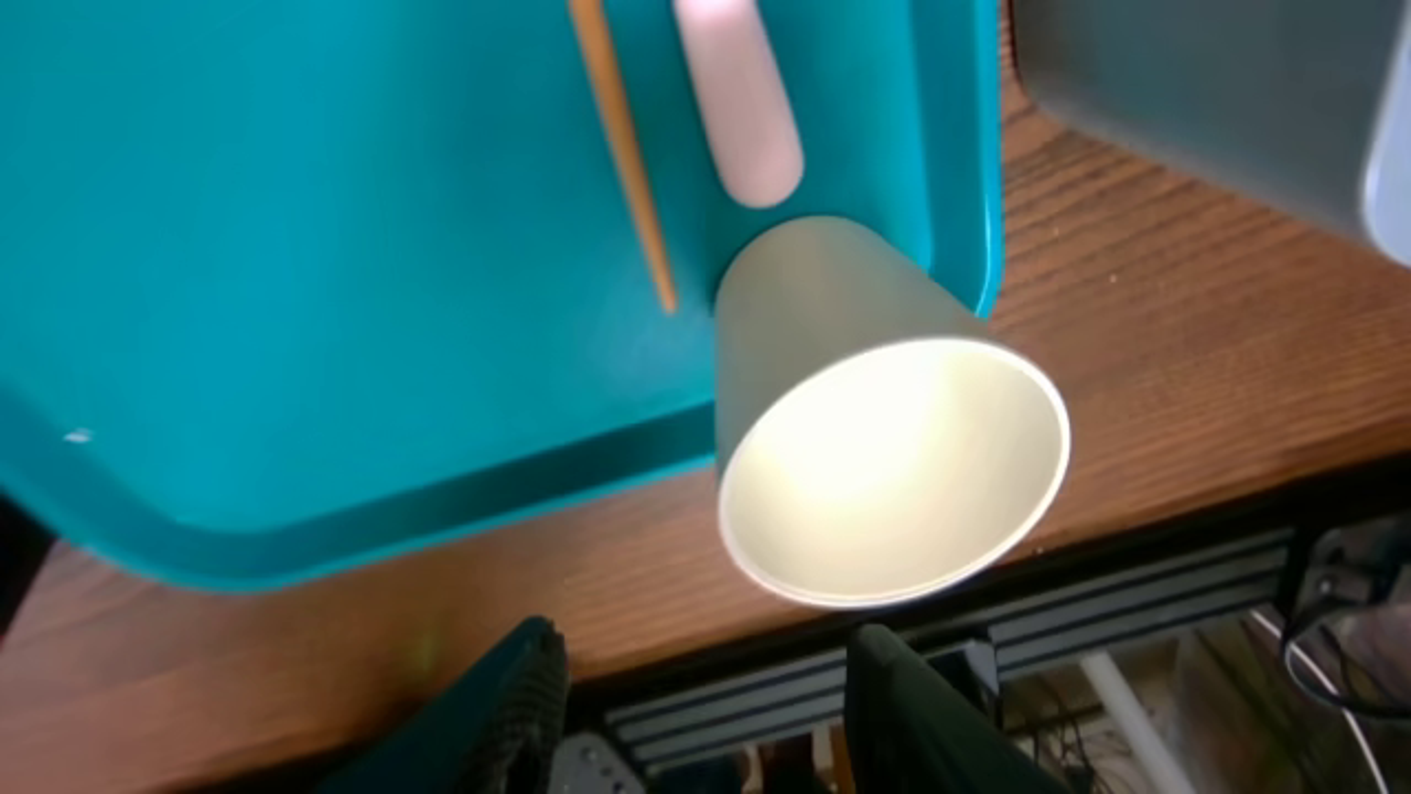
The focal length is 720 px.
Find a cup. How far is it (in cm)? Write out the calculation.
Position in the image: (953, 442)
Endpoints: (894, 250), (894, 603)
Apparent size = 603 - 250 = 353 px
Actual size ~ 8.6 cm
Distance = focal length * actual size / apparent size = 720 * 8.6 / 353 = 17.5 cm
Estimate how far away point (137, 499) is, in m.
0.239
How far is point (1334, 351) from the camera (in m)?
0.257
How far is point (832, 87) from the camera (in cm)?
18.1
